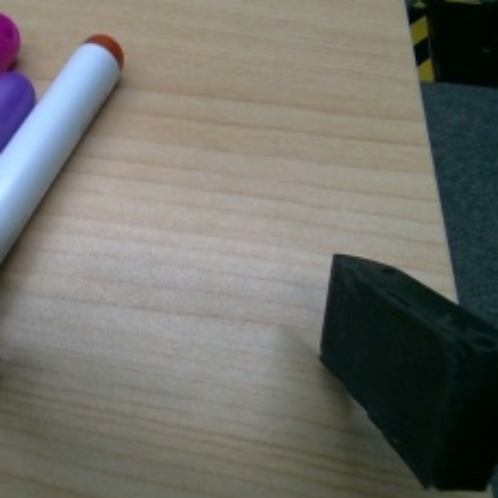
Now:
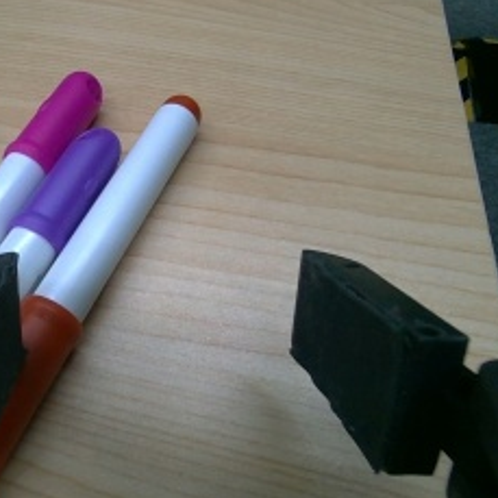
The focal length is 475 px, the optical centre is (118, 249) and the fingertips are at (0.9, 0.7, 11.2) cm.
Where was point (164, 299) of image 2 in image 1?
[88, 260]
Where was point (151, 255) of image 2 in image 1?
[74, 213]
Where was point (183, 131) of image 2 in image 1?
[103, 75]
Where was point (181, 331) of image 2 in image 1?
[106, 295]
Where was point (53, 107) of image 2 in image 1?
out of view
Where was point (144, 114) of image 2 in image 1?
[63, 58]
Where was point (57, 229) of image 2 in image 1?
out of view
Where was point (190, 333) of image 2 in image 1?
[116, 296]
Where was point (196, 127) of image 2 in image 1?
[118, 70]
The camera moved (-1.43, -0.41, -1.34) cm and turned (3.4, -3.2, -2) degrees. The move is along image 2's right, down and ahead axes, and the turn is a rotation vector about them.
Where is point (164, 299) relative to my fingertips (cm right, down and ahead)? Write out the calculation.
In image 1: (88, 260)
Lens distortion: small
Without the rotation = (88, 260) rotated by (-3.4, 3.2, 2) degrees = (114, 288)
Shift in x = 114 − 164 = -50 px
Pixels from centre = 114 − 118 = -4 px
Depth = (focal length × move right − pixels from centre × move ahead) / shift = (475 × (-1.43) − (-4) × (-1.34)) / (-50) = (-679.25 − 5.36) / (-50) = -684.61 / (-50) = 13.7 cm
Right of the camera = (x − centre x) × depth / focal length = (164 − 118) × 13.7 / 475 = 1.3 cm
Down from the camera = (y − centre y) × depth / focal length = (299 − 249) × 13.7 / 475 = 1.4 cm
Offset = (right, down, depth) − fingertips = (1.3, 1.4, 13.7) − (0.9, 0.7, 11.2) = (0.4, 0.7, 2.5) cm
Between the fingers? no
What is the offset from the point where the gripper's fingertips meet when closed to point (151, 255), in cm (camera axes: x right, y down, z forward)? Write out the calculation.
In image 1: (74, 213)
Lens distortion: small
Without the rotation = (74, 213) rotated by (-3.4, 3.2, 2) degrees = (102, 240)
Shift in x = 102 − 151 = -49 px
Pixels from centre = 102 − 118 = -16 px
Depth = (focal length × move right − pixels from centre × move ahead) / shift = (475 × (-1.43) − (-16) × (-1.34)) / (-49) = (-679.25 − 21.44) / (-49) = -700.69 / (-49) = 14.3 cm
Right of the camera = (x − centre x) × depth / focal length = (151 − 118) × 14.3 / 475 = 1.0 cm
Down from the camera = (y − centre y) × depth / focal length = (255 − 249) × 14.3 / 475 = 0.2 cm
Offset = (right, down, depth) − fingertips = (1.0, 0.2, 14.3) − (0.9, 0.7, 11.2) = (0.1, -0.5, 3.1) cm
Between the fingers? no
